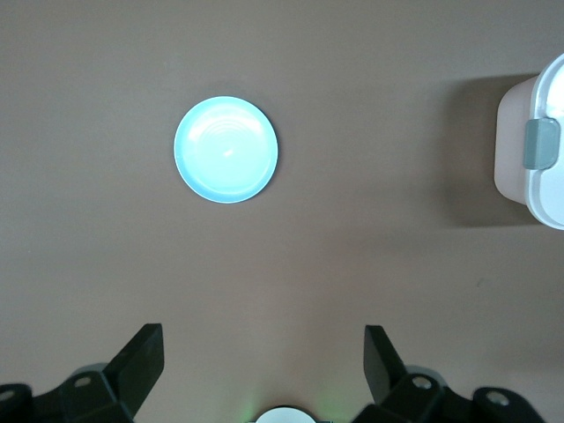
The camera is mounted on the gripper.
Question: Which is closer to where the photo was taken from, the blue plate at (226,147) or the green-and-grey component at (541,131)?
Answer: The green-and-grey component is closer to the camera.

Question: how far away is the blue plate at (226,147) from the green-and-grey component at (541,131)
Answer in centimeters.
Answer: Close to 46.7 centimeters.

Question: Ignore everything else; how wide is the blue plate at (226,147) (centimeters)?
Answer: Looks like 18.2 centimeters.

